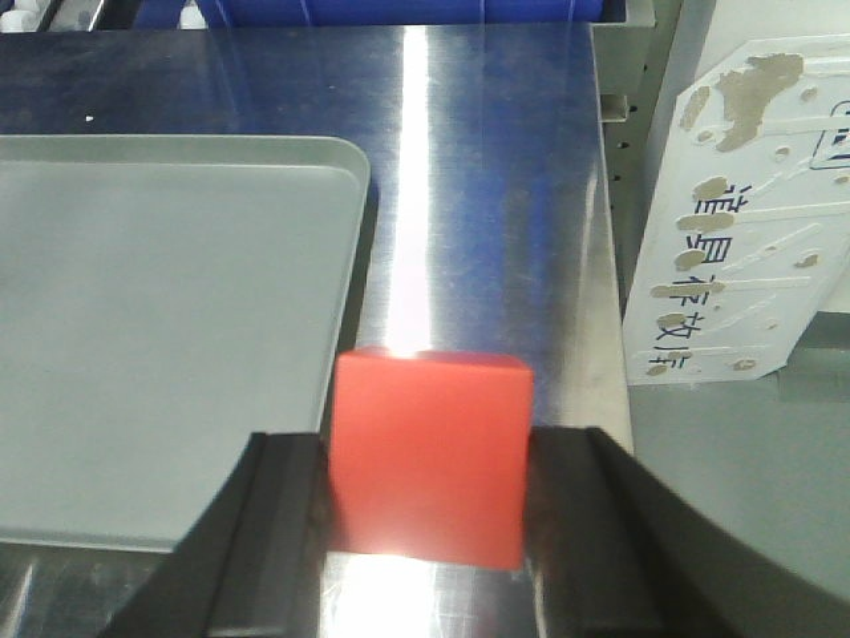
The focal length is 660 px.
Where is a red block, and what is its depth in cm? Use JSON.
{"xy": [429, 437], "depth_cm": 10.5}
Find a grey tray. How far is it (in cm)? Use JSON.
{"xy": [175, 269], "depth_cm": 36.6}
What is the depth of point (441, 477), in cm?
10.4
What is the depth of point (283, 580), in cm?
7.6
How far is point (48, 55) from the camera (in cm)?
52.1
